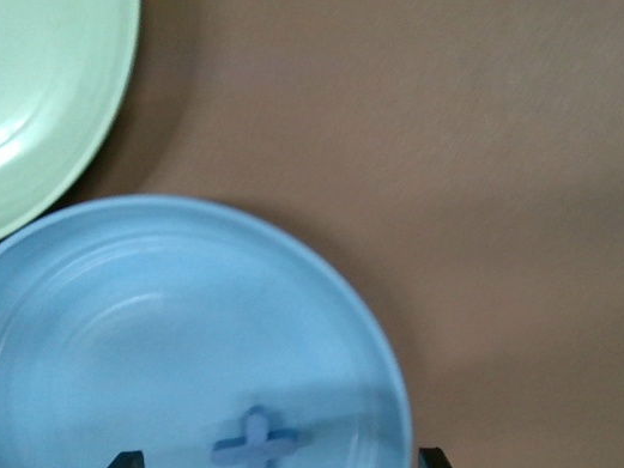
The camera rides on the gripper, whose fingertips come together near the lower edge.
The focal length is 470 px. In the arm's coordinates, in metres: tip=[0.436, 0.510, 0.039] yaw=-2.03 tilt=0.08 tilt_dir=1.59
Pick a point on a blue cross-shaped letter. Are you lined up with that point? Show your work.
Blue cross-shaped letter: pixel (255, 445)
Spot straight below the gripper: (293, 413)
Error right in the image ~ -0.015 m
Error up in the image ~ -0.011 m
Image right, in the arm's axes = (cos(yaw), sin(yaw)) = (cos(-2.03), sin(-2.03)) = (-0.443, -0.896)
Image up, in the arm's axes = (-sin(yaw), cos(yaw)) = (0.896, -0.443)
Move = error right * image right + error up * image up = -0.015 * (-0.443, -0.896) + (-0.011) * (0.896, -0.443) = (-0.003, 0.018) m
New position = tip + move = (0.436, 0.510) + (-0.003, 0.018) = (0.433, 0.528) m
Distance to move = sqrt((-0.003)**2 + 0.018**2) = 0.018 m
Lined up (within 0.02 m)? 0.018 < 0.02, so yes
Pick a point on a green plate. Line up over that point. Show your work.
Green plate: pixel (24, 93)
Spot straight below the gripper: (293, 413)
Error right in the image ~ -0.104 m
Error up in the image ~ 0.135 m
Image right, in the arm's axes = (cos(yaw), sin(yaw)) = (cos(-2.03), sin(-2.03)) = (-0.443, -0.896)
Image up, in the arm's axes = (-sin(yaw), cos(yaw)) = (0.896, -0.443)
Move = error right * image right + error up * image up = -0.104 * (-0.443, -0.896) + 0.135 * (0.896, -0.443) = (0.167, 0.033) m
New position = tip + move = (0.436, 0.510) + (0.167, 0.033) = (0.603, 0.543) m
Distance to move = sqrt(0.167**2 + 0.033**2) = 0.170 m
Lined up before moving (within 0.02 m)? 0.170 >= 0.02, so no
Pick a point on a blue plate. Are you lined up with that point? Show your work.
Blue plate: pixel (108, 334)
Spot straight below the gripper: (293, 413)
Error right in the image ~ -0.078 m
Error up in the image ~ 0.035 m
Image right, in the arm's axes = (cos(yaw), sin(yaw)) = (cos(-2.03), sin(-2.03)) = (-0.443, -0.896)
Image up, in the arm's axes = (-sin(yaw), cos(yaw)) = (0.896, -0.443)
Move = error right * image right + error up * image up = -0.078 * (-0.443, -0.896) + 0.035 * (0.896, -0.443) = (0.066, 0.054) m
New position = tip + move = (0.436, 0.510) + (0.066, 0.054) = (0.502, 0.564) m
Distance to move = sqrt(0.066**2 + 0.054**2) = 0.085 m
Lined up (within 0.02 m)? 0.085 >= 0.02, so no
